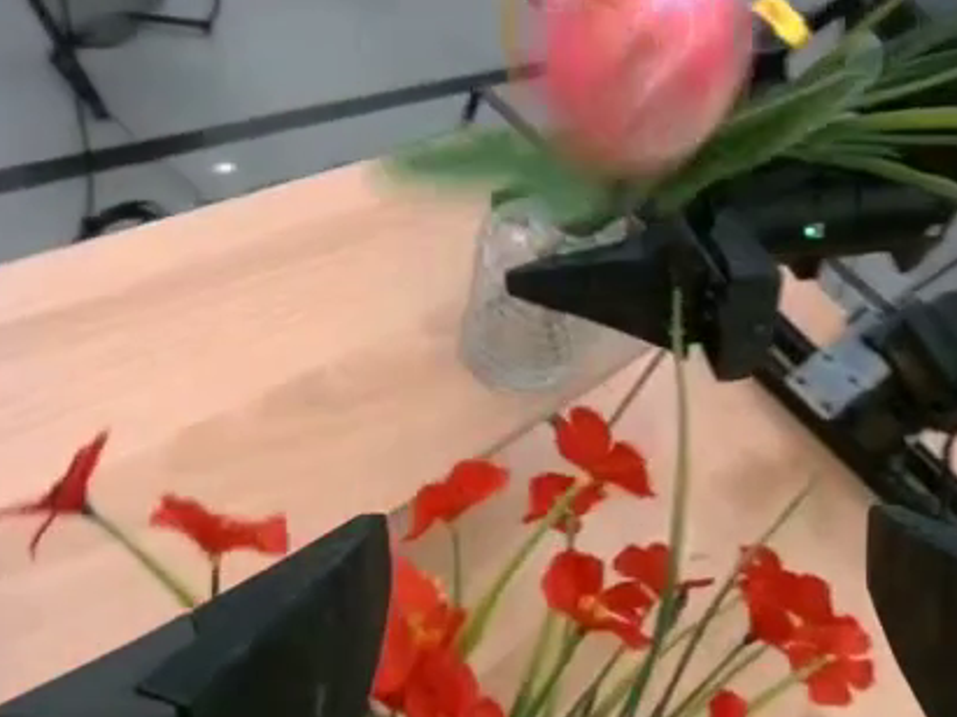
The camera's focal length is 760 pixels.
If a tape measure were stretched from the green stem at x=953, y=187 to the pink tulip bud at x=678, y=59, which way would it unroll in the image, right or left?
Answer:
Left
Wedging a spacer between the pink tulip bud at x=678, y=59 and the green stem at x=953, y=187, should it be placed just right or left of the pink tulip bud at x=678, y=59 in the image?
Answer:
Right
